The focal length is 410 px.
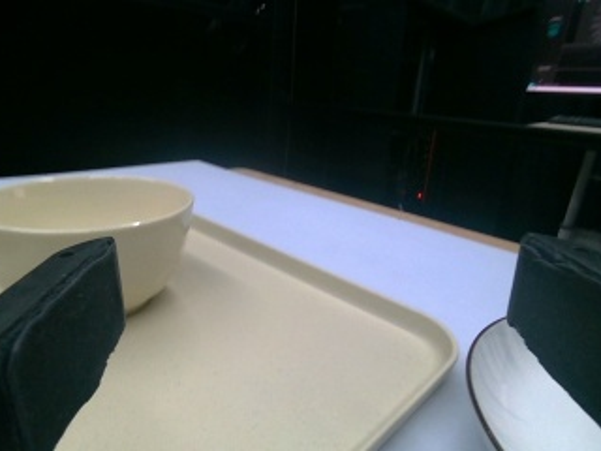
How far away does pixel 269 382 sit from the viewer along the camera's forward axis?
192mm

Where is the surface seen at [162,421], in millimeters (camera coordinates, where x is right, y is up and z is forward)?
(-56, -80, 163)

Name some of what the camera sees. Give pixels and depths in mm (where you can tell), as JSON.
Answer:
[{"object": "tray", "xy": [277, 348], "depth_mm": 218}, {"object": "plate", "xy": [511, 395], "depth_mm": 185}, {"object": "bowl", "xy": [83, 230]}]

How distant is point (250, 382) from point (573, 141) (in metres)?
1.055

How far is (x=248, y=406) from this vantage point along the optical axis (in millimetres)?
176

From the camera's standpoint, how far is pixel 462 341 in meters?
0.246

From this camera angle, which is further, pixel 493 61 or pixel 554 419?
pixel 493 61

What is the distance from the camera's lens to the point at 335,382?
19.6 centimetres

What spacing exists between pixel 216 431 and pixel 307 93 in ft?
4.955

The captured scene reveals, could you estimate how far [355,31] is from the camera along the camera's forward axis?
1493 millimetres

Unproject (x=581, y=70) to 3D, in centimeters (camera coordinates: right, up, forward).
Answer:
(90.7, 50.2, 136.2)

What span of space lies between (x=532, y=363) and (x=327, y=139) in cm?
145.4

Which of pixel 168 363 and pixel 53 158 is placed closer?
pixel 168 363

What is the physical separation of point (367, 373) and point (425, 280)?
5.33 inches

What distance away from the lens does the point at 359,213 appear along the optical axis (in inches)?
19.22

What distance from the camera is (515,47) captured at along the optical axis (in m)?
1.480

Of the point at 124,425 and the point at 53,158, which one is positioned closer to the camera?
the point at 124,425

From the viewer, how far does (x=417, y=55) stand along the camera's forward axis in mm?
1888
